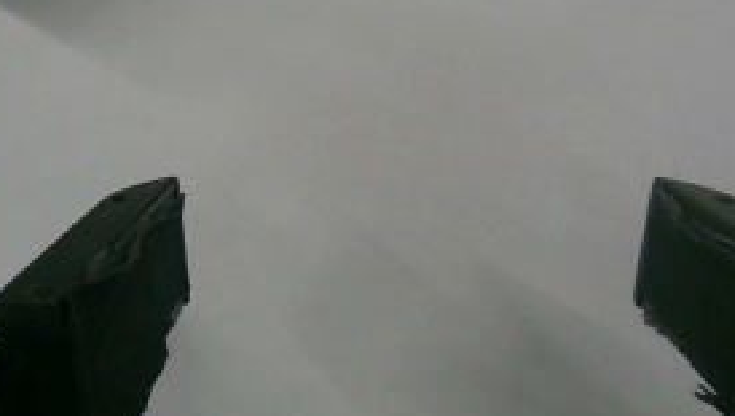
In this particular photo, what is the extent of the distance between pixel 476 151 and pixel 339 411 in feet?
0.234

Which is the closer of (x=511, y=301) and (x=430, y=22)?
(x=511, y=301)

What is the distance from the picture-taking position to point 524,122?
15.4cm

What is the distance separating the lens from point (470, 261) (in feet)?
0.456

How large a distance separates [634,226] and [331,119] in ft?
0.264

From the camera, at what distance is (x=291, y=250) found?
140 millimetres

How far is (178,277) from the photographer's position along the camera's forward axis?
0.311 ft

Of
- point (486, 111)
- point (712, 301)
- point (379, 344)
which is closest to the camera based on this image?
point (712, 301)

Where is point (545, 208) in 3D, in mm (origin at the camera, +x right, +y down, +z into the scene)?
(44, 0, 144)

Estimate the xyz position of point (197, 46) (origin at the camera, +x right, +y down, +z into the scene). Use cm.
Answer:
(-4.9, -4.6, 16.4)

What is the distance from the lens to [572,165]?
0.489 ft

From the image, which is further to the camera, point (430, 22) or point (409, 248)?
point (430, 22)

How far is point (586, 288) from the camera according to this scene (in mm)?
136

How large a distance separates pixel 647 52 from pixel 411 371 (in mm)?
111

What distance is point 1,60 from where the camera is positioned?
6.38 inches

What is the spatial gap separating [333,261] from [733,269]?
0.278ft

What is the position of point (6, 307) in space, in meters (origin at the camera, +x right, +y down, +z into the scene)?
(-0.039, 0.011, 0.063)

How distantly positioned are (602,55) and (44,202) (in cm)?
15.4

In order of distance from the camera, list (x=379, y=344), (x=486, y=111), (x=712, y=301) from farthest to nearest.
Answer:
(x=486, y=111) > (x=379, y=344) > (x=712, y=301)

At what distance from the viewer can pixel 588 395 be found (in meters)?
0.127

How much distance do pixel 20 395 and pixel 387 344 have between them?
7.9 centimetres

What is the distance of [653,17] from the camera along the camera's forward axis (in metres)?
0.167
